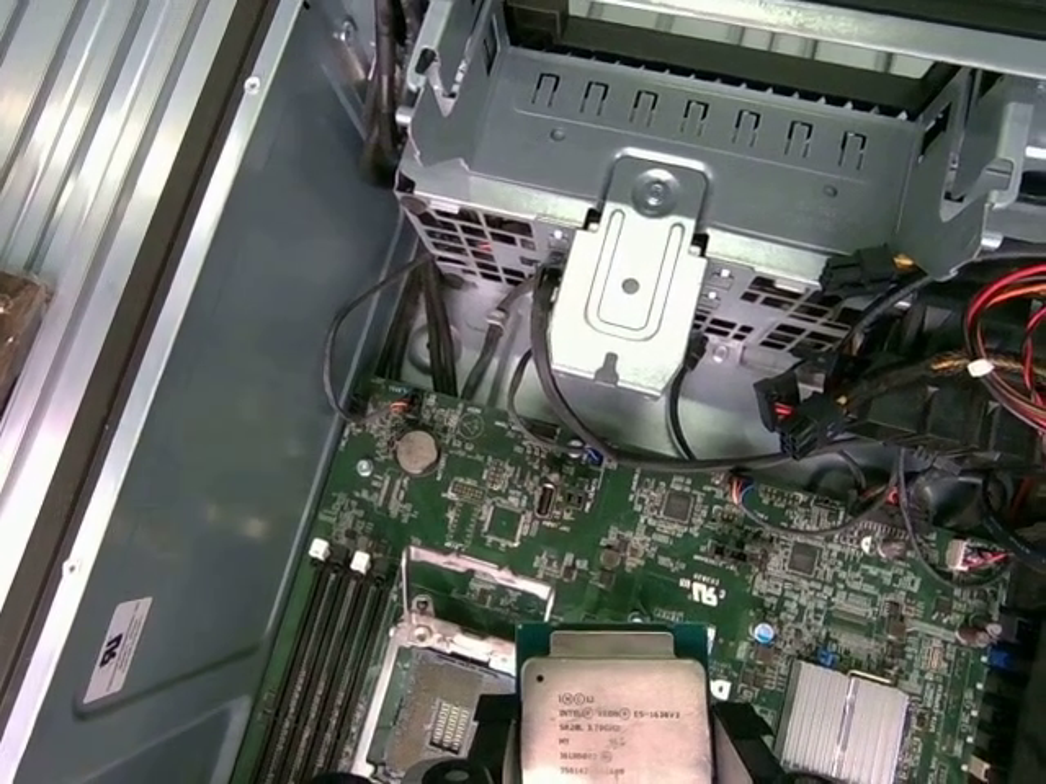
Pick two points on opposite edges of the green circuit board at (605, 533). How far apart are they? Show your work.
Actual size: about 26.6 cm
Edges: (353, 428), (979, 690)
Size in the image = sqrt((979 - 353)^2 + (690 - 428)^2) = 679 px
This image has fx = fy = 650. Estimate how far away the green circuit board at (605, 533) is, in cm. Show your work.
Distance from the camera = focal length * actual size / size in the image = 650 * 26.6 / 679 = 25.5 cm
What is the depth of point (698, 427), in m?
0.282
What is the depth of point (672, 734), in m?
0.143
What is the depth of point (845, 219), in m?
0.196
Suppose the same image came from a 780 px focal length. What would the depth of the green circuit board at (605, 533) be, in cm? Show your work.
Distance from the camera = focal length * actual size / size in the image = 780 * 26.6 / 679 = 30.6 cm
